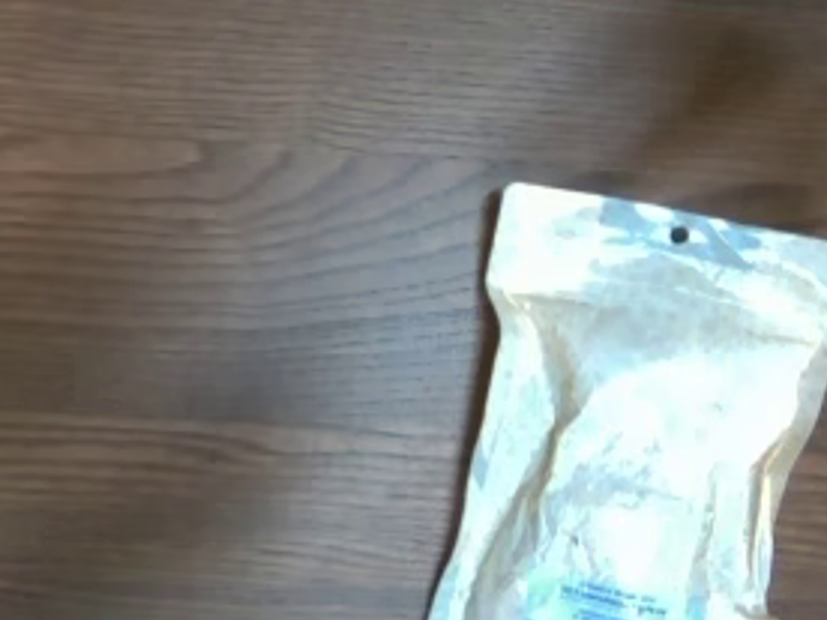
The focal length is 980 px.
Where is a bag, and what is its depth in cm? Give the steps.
Pixel: (675, 312)
Opposite edges: (480, 441), (777, 500)
Span in pixels = √((777 − 480)² + (500 − 441)²) = 303 px
Physical span ≈ 13.2 cm
Depth = focal length × physical span / span in pixels = 980 × 13.2 / 303 = 42.7 cm
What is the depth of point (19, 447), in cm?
42.4
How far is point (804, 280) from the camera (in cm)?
41.7
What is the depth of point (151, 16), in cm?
43.6
